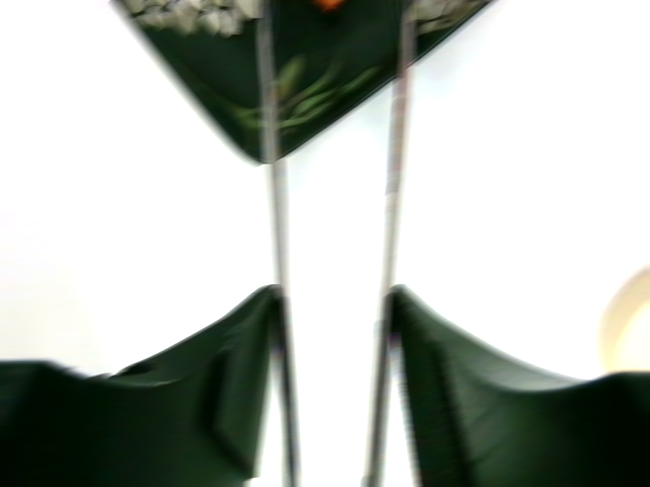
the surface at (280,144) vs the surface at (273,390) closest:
surface at (280,144)
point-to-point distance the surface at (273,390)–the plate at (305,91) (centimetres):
19.9
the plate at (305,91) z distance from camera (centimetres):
21.2
